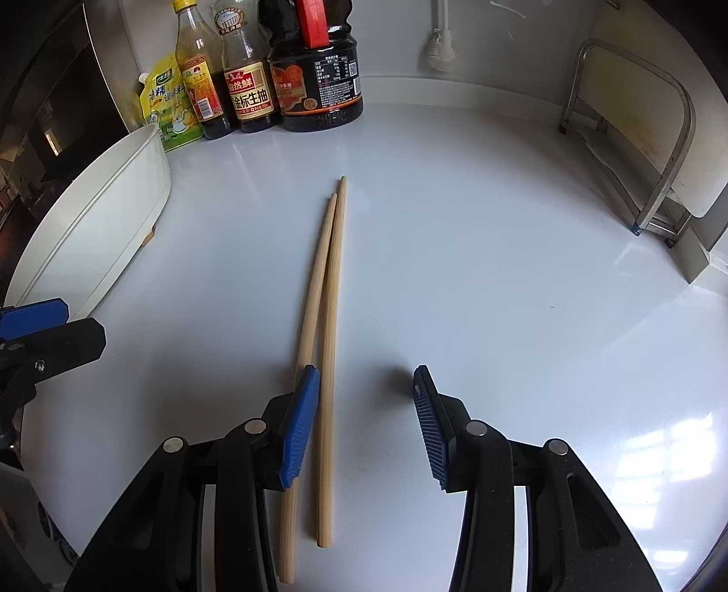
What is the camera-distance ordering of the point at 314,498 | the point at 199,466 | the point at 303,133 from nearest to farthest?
1. the point at 199,466
2. the point at 314,498
3. the point at 303,133

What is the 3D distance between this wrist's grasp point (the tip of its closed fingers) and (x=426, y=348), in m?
0.034

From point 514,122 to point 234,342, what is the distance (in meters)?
0.405

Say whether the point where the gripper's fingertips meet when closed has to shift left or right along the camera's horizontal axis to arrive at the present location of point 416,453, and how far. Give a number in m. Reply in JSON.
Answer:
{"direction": "right", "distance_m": 0.021}

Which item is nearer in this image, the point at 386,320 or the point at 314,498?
the point at 314,498

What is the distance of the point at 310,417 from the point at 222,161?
0.301 metres

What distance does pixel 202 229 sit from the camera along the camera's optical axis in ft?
0.653

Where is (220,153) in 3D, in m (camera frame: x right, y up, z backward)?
(-0.182, 0.197, -0.276)

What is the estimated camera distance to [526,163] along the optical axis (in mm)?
217

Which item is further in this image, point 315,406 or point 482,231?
point 482,231

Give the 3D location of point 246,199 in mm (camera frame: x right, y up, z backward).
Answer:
(-102, 95, -211)

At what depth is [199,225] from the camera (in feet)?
0.666

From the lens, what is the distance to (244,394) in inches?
5.12

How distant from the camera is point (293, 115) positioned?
0.251m

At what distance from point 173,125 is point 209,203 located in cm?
27.1

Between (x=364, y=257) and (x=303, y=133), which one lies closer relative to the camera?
(x=364, y=257)

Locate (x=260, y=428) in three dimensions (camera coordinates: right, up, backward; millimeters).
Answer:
(-32, -36, -75)

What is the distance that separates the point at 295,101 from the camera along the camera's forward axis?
23.4cm

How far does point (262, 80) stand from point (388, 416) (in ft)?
1.203

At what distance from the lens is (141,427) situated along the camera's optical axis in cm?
12.0

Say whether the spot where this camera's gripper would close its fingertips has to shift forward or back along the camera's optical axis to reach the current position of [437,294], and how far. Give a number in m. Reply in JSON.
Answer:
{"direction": "forward", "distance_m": 0.021}

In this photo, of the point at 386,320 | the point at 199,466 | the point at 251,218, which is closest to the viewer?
the point at 199,466

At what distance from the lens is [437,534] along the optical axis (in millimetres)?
91

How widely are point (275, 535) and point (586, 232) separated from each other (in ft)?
0.945

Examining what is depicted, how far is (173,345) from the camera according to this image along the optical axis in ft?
0.481

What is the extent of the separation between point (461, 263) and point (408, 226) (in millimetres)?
44

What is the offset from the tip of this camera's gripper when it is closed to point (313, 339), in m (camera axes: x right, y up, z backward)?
(-0.027, 0.022, -0.011)
